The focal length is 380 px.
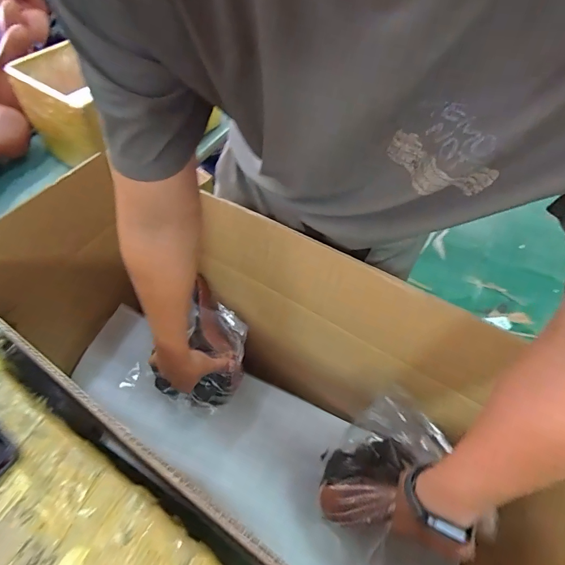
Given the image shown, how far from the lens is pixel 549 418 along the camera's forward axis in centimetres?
34.6

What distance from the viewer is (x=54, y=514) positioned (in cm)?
43.6

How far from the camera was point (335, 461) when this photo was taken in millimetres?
626

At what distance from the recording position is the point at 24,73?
0.732m

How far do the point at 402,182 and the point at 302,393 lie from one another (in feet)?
1.987

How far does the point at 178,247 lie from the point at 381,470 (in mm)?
444

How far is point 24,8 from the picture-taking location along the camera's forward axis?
3.094ft

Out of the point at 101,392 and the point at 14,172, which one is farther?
the point at 14,172

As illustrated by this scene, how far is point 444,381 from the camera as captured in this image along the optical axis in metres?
0.561

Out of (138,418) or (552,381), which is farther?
(138,418)

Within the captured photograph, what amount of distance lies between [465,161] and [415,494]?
0.380 meters

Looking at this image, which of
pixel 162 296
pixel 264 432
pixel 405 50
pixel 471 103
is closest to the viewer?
pixel 405 50

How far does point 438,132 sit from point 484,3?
0.360 ft

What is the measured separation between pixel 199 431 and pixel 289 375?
0.217 meters

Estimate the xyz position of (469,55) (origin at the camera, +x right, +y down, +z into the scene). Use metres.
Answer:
(0.103, -0.127, 0.211)

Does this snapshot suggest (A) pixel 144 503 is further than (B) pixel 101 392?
No

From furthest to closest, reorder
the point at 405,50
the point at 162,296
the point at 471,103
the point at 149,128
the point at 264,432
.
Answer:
the point at 264,432 > the point at 162,296 > the point at 149,128 > the point at 471,103 > the point at 405,50

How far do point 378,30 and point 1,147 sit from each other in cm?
100.5

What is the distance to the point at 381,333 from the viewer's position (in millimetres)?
604

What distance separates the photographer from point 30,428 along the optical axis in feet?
1.562

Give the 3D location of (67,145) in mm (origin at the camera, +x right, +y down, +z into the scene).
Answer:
(-479, -304, 761)

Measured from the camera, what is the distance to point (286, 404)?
0.813 m

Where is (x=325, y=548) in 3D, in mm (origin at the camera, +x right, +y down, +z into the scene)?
(64, 438, 691)
